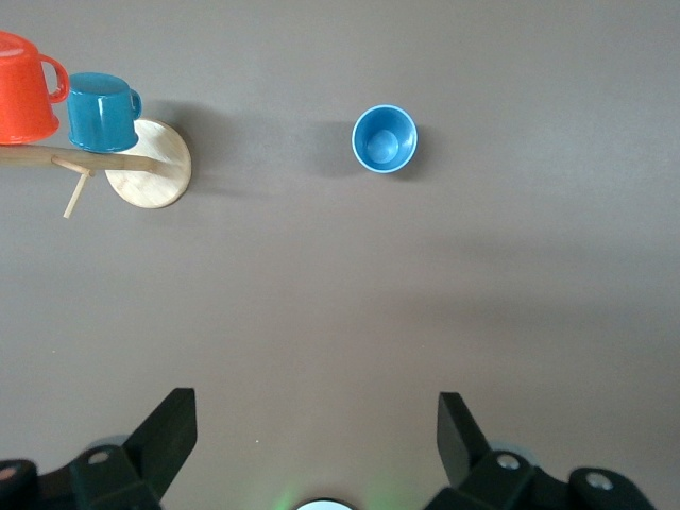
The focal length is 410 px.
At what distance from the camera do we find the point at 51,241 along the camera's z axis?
0.650 m

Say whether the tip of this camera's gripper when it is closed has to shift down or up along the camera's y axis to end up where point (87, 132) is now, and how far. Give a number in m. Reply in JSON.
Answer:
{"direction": "up", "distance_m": 0.207}

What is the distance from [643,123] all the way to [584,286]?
0.241 metres

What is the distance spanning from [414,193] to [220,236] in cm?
30.2

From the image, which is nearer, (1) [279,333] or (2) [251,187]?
(2) [251,187]

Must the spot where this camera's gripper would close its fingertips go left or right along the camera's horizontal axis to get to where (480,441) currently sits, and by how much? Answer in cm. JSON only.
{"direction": "right", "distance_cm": 5.0}

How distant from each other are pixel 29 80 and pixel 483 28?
53.0 cm

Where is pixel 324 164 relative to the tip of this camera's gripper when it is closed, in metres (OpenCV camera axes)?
(-0.017, -0.202, 0.440)

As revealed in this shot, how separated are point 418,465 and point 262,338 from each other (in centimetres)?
34.0

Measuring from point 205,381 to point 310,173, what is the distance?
1.260 ft

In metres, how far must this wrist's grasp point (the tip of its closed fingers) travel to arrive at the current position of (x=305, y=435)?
0.580

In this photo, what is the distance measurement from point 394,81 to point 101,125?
379 mm

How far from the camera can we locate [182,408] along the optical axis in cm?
13.7

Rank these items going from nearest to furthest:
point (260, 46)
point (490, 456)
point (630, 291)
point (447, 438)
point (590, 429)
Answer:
point (490, 456) → point (447, 438) → point (260, 46) → point (630, 291) → point (590, 429)

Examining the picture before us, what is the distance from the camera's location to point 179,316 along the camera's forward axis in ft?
2.173

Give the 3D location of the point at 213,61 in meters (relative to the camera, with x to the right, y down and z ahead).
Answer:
(-0.186, -0.284, 0.585)

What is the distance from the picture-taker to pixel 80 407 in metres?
0.704

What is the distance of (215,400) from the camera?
68.8 centimetres

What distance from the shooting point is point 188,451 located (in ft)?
0.467

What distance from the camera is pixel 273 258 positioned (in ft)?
2.086

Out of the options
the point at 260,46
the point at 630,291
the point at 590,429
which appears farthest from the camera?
the point at 590,429

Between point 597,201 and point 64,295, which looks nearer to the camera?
point 597,201

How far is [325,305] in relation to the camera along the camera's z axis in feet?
2.120

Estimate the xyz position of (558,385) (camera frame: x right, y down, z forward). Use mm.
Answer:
(342, 200, 651)

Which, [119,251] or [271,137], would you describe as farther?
[119,251]

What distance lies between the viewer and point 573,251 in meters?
0.609

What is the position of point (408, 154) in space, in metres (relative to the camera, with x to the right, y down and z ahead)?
(0.085, -0.137, 0.537)
